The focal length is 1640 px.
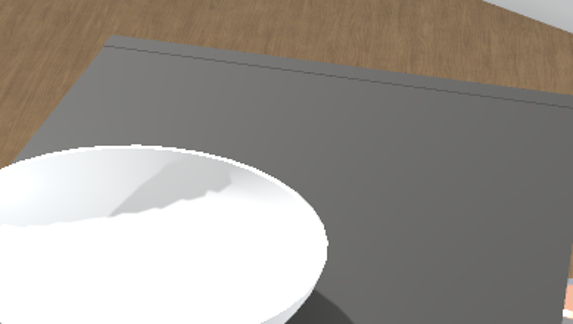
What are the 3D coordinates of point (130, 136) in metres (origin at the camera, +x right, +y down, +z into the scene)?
(-0.090, -0.015, 0.942)

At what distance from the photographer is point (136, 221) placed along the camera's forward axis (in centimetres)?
82.9

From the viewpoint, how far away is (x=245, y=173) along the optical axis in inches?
32.33

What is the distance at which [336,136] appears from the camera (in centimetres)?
95.5

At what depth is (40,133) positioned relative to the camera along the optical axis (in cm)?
93.9

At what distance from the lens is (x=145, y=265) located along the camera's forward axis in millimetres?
809

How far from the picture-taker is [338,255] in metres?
0.84

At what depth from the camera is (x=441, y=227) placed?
0.87 m

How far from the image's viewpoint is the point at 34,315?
0.76 m

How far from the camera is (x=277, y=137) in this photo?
949 millimetres
